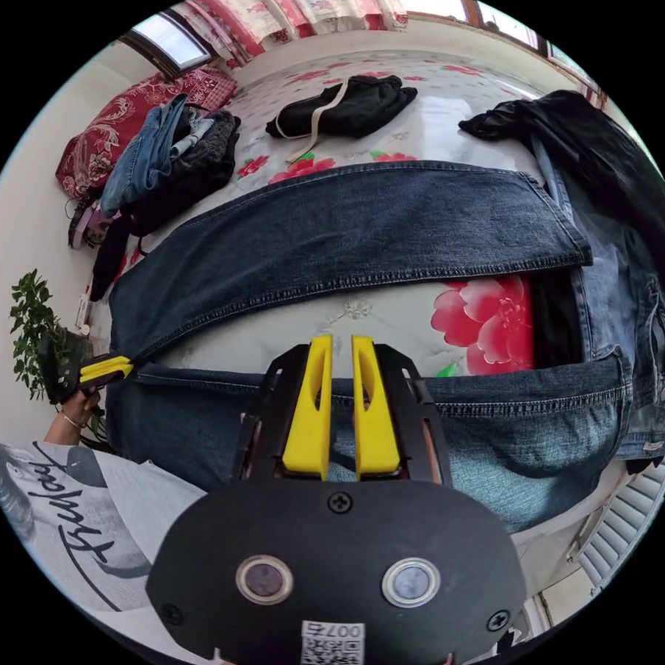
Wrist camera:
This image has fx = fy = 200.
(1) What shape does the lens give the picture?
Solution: A round fisheye view with black corners
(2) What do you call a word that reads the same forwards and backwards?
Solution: A palindrome
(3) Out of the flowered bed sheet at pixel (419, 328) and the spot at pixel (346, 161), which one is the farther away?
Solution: The spot at pixel (346, 161).
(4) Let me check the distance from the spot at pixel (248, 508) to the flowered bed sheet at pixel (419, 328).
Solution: About 24.5 cm.
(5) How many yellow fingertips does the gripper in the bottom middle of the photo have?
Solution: Two
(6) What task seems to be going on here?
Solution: Someone seems to be folding clothes using hand-held grippers.
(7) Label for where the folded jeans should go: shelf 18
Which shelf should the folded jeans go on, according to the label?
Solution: Shelf 18
